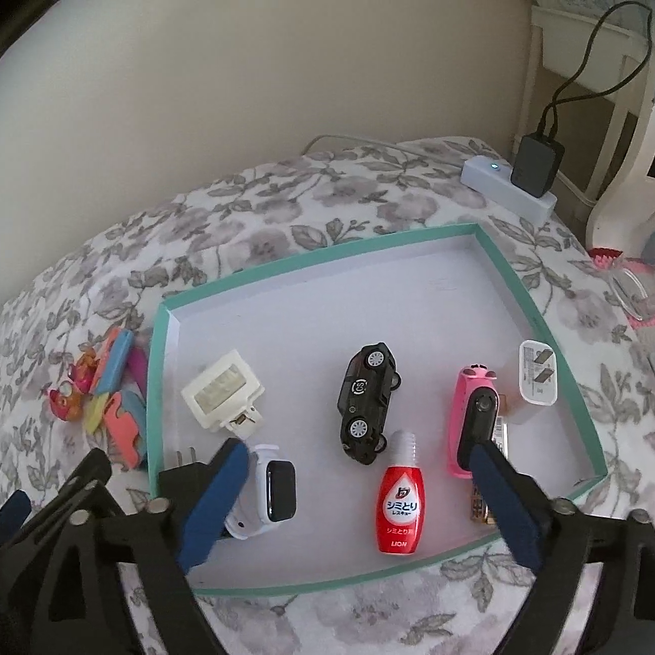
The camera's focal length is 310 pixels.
Assuming they are the same real size, which would fill less of this camera's frame, the black plug at x=517, y=177 or the black toy car at x=366, y=403? Answer: The black plug.
If the white charger at x=537, y=373 and the red bottle at x=399, y=509 were swept leftward together in the camera's view, which of the white charger at x=537, y=373 or the red bottle at x=399, y=509 would be at the back, liable to be bumped from behind? Answer: The white charger.
Scanning the photo from left to right, which object comes up first: the white charger at x=537, y=373 or the white watch at x=271, y=492? Answer: The white watch.
Suppose the picture is spun 180°: on which side of the black adapter at x=186, y=476 does the black plug at x=517, y=177 land, right or left? Answer: Left.
In a camera coordinate system whose z axis points into the scene, would the black plug at x=517, y=177 sit at a lower z than the black adapter at x=186, y=476? Answer: No.
Cropping away the half of the image with the black adapter at x=186, y=476, which half would be kept, left or right? Answer: Right.
